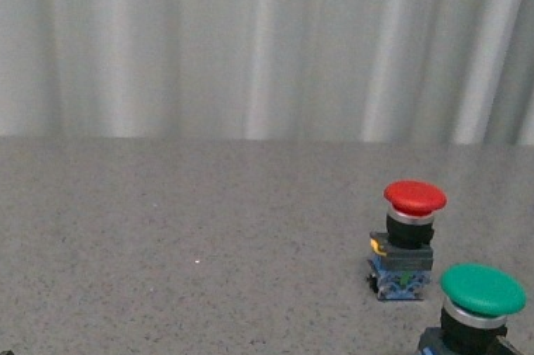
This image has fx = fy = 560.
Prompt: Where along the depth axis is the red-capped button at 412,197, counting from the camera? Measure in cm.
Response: I'd estimate 35.3cm.

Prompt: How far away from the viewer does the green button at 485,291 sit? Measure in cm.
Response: About 26.2cm.

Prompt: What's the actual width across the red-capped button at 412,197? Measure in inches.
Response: Probably around 1.5in.

